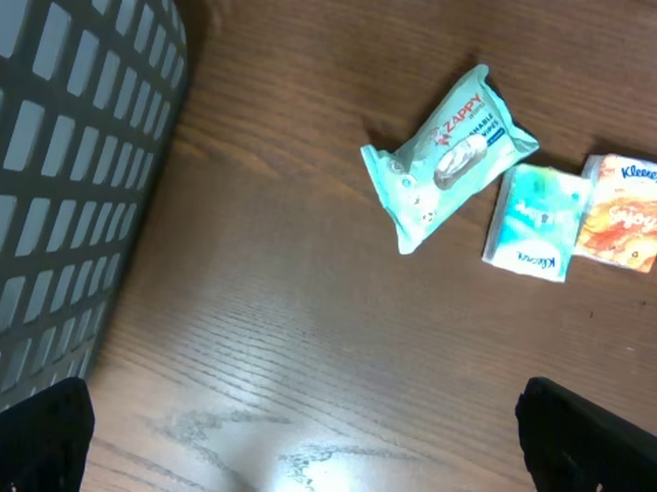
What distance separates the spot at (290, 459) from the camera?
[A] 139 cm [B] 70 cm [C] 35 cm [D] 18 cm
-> C
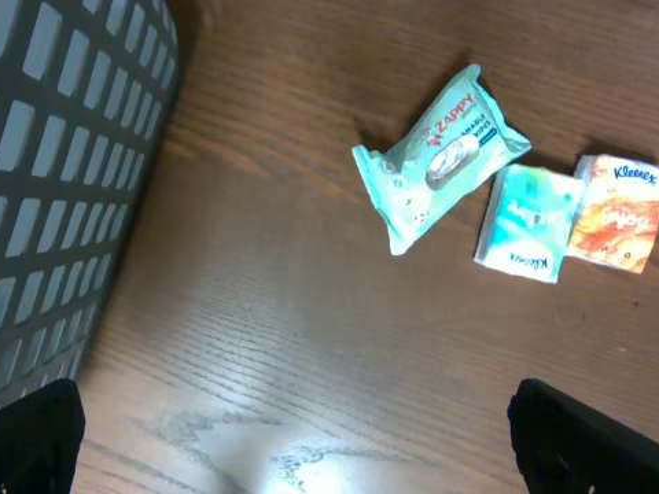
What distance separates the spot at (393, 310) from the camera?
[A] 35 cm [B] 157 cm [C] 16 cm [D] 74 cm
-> A
